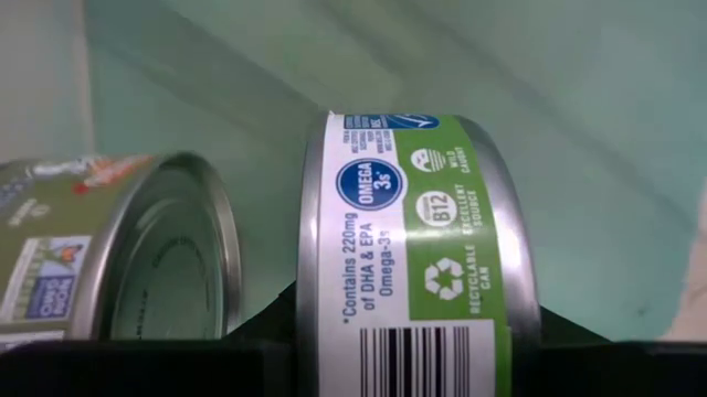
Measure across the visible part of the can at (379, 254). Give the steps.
True span ~ 4.0 cm
Opposite edges: (298, 254), (529, 254)
Span in the image = 529 - 298 = 231 px
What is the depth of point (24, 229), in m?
0.059
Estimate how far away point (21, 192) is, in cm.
6.4
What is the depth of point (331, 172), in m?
0.069
